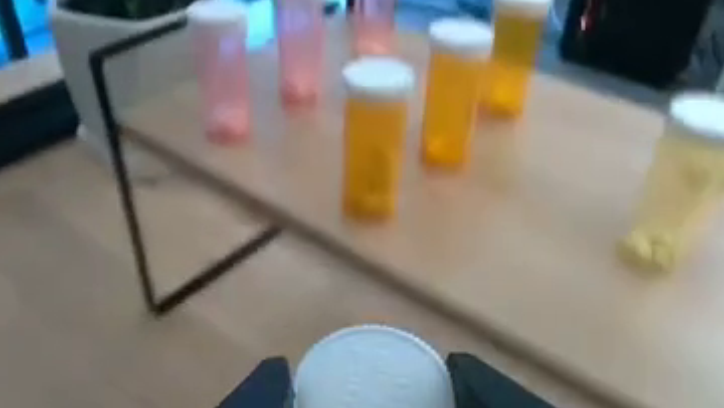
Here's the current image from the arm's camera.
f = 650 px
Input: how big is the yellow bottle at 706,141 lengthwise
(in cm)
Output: 6.8 cm
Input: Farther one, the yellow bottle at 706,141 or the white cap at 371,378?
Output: the yellow bottle
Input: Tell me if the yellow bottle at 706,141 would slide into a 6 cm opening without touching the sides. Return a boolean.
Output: true
